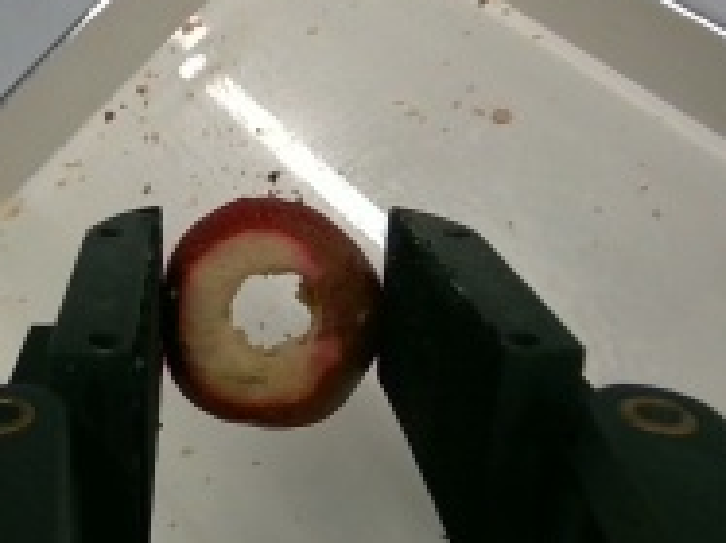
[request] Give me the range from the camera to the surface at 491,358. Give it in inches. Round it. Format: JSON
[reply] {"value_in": 3}
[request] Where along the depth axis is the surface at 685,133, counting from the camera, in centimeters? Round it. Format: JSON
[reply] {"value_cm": 16}
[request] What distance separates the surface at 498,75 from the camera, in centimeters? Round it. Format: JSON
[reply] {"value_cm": 17}
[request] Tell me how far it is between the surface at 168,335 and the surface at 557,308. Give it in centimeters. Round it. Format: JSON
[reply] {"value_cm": 9}
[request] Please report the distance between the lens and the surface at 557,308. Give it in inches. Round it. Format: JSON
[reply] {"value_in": 6}
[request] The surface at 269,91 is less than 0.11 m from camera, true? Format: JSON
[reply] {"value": false}
